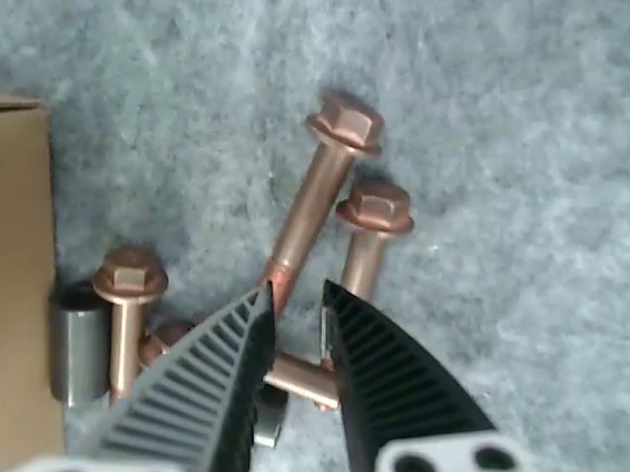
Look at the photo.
[request] camera to the dark sleeve at (x=79, y=343) distance pls
Use cm. Just the number.
[reply] 14.9
[request] How far does the surface at (x=141, y=220) lie from the point of view of this shot in cm? Just the number.
[reply] 14.8
[request] Tell which is farther away: the surface at (x=177, y=285) or the surface at (x=298, y=55).
[reply] surface at (x=177, y=285)
[request] The box wall at (x=7, y=271) closer than the surface at (x=424, y=369)?
[reply] no
[request] How far back from the lens is the surface at (x=579, y=123) in cm? Just the number.
[reply] 12.3
